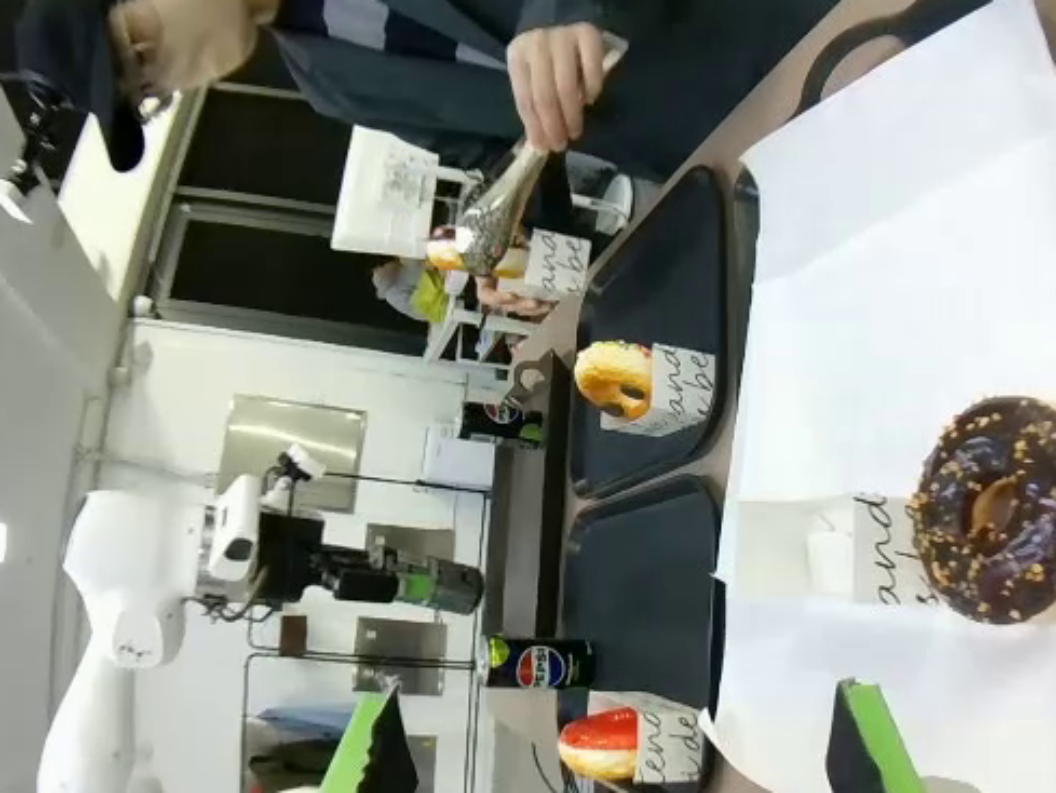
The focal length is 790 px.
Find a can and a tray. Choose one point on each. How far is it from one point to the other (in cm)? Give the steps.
Can: pixel (519, 664), depth: about 73.6 cm
Tray: pixel (644, 595), depth: about 66.9 cm
Gap in the image plane: about 13.7 cm
Depth gap = 73.6 - 66.9 = 6.7 cm
Total distance = sqrt(gap in the image plane^2 + depth gap^2) = sqrt(13.7^2 + 6.7^2) = 15.3 cm
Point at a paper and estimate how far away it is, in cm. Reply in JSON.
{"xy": [936, 275], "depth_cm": 35.2}
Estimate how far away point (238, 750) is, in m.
3.196
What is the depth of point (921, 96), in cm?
36.0
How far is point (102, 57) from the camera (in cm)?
49.4
